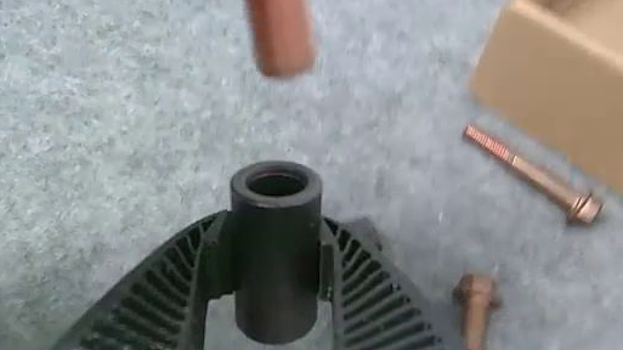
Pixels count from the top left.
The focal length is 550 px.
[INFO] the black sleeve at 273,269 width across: 0.018 m
